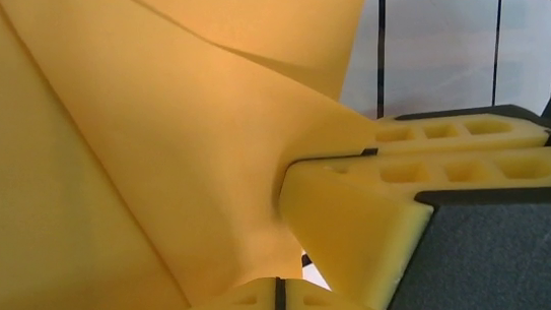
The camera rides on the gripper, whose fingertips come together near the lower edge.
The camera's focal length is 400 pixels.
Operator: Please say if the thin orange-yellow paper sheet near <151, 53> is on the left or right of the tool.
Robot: left
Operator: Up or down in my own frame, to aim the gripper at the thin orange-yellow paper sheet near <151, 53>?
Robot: up
